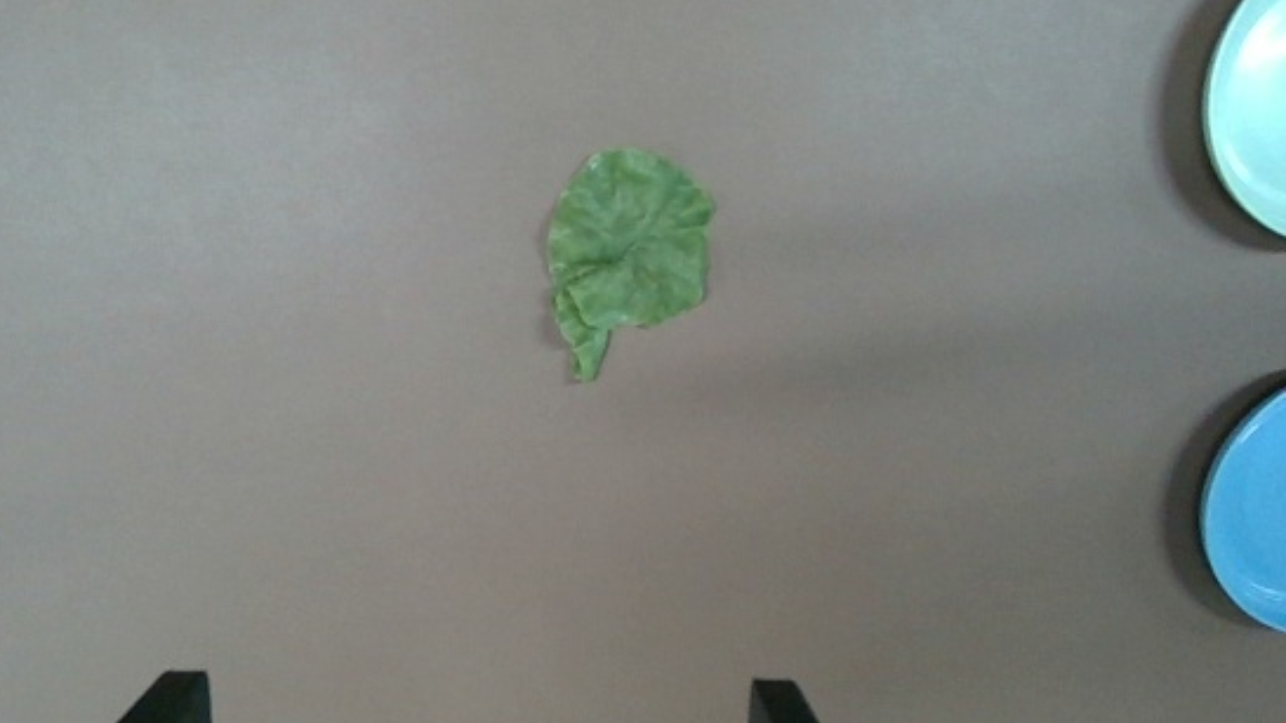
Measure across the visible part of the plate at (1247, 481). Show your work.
Physical span ≈ 13.1 cm
Edge pixels: (1243, 420), (1243, 611)
Apparent span = 611 - 420 = 191 px
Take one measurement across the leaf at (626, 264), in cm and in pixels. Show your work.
Physical span ≈ 10.2 cm
Edge pixels: (549, 264), (707, 264)
Apparent span = 707 - 549 = 158 px
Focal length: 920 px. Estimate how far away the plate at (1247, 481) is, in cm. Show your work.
Distance = focal length × physical span / apparent span = 920 × 13.1 / 191 = 63.1 cm
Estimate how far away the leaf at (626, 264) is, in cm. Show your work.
Distance = focal length × physical span / apparent span = 920 × 10.2 / 158 = 59.4 cm
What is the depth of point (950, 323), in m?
0.602
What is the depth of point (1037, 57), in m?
0.571
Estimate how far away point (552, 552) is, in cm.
62.7
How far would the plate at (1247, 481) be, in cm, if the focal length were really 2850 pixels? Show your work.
Distance = focal length × physical span / apparent span = 2850 × 13.1 / 191 = 195.5 cm
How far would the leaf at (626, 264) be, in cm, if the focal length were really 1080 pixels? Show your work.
Distance = focal length × physical span / apparent span = 1080 × 10.2 / 158 = 69.7 cm
